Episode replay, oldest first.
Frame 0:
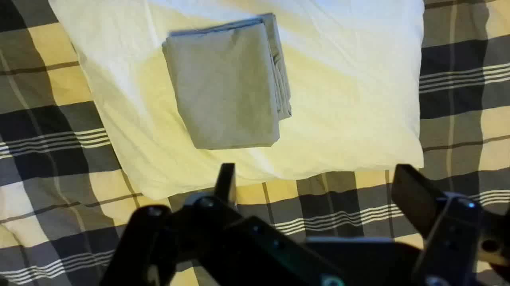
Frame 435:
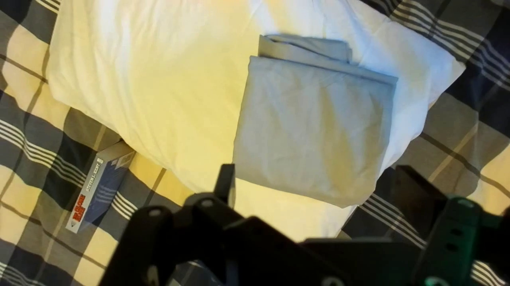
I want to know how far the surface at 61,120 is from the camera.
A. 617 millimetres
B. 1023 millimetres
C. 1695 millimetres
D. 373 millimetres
A.
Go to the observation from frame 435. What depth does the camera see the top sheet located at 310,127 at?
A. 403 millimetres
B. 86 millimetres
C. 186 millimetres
A.
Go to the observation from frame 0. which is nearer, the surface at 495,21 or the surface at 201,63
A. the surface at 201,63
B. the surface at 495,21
A.
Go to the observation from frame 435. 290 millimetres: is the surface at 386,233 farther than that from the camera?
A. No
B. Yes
B.
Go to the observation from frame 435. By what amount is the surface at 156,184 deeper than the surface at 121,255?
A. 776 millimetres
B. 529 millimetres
B.
